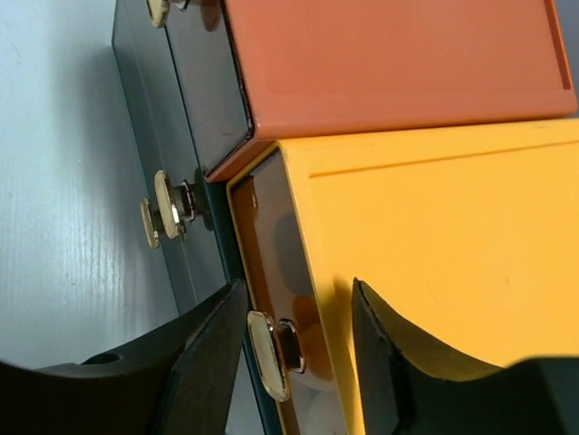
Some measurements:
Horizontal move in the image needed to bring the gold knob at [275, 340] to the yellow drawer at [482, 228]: right.
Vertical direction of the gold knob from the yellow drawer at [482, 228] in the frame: down
